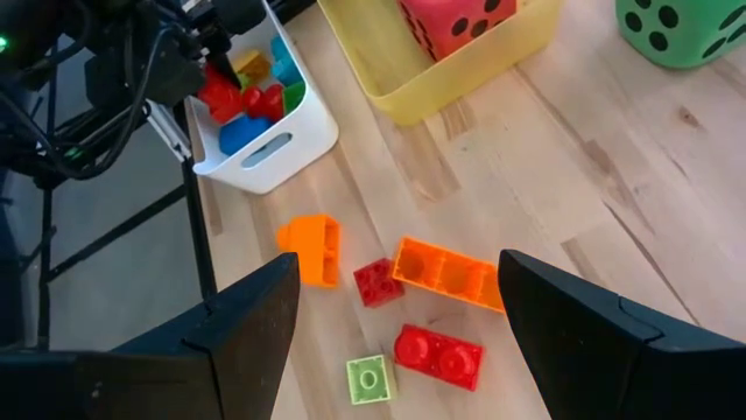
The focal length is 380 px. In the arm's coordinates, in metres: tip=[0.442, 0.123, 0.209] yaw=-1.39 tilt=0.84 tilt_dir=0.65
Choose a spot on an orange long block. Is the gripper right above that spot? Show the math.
Orange long block: pixel (449, 274)
Spot straight below the gripper: (509, 322)
Gap right in the picture ≈ -0.033 m
Gap up in the picture ≈ 0.032 m
Picture right, in the arm's axes = (cos(yaw), sin(yaw)) = (cos(-1.39), sin(-1.39)) = (0.180, -0.984)
Picture up, in the arm's axes = (-sin(yaw), cos(yaw)) = (0.984, 0.180)
Move = gap right × picture right + gap up × picture up = -0.033 × (0.180, -0.984) + 0.032 × (0.984, 0.180) = (0.026, 0.038) m
Goal = tip + move = (0.442, 0.123) + (0.026, 0.038) = (0.468, 0.161) m
Distance to move = √(0.026² + 0.038²) = 0.046 m
Lined up (within 0.02 m)? 0.046 ≥ 0.02, so no
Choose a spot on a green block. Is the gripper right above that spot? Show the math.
Green block: pixel (370, 379)
Spot straight below the gripper: (509, 322)
Gap right in the picture ≈ -0.104 m
Gap up in the picture ≈ -0.041 m
Picture right, in the arm's axes = (cos(yaw), sin(yaw)) = (cos(-1.39), sin(-1.39)) = (0.180, -0.984)
Picture up, in the arm's axes = (-sin(yaw), cos(yaw)) = (0.984, 0.180)
Move = gap right × picture right + gap up × picture up = -0.104 × (0.180, -0.984) + (-0.041) × (0.984, 0.180) = (-0.059, 0.095) m
Goal = tip + move = (0.442, 0.123) + (-0.059, 0.095) = (0.383, 0.218) m
Distance to move = √((-0.059)² + 0.095²) = 0.112 m
Lined up (within 0.02 m)? 0.112 ≥ 0.02, so no
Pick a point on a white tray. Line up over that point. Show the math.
White tray: pixel (274, 152)
Spot straight below the gripper: (509, 322)
Gap right in the picture ≈ -0.188 m
Gap up in the picture ≈ 0.157 m
Picture right, in the arm's axes = (cos(yaw), sin(yaw)) = (cos(-1.39), sin(-1.39)) = (0.180, -0.984)
Picture up, in the arm's axes = (-sin(yaw), cos(yaw)) = (0.984, 0.180)
Move = gap right × picture right + gap up × picture up = -0.188 × (0.180, -0.984) + 0.157 × (0.984, 0.180) = (0.121, 0.213) m
Goal = tip + move = (0.442, 0.123) + (0.121, 0.213) = (0.563, 0.336) m
Distance to move = √(0.121² + 0.213²) = 0.245 m
Lined up before moving (within 0.02 m)? 0.245 ≥ 0.02, so no
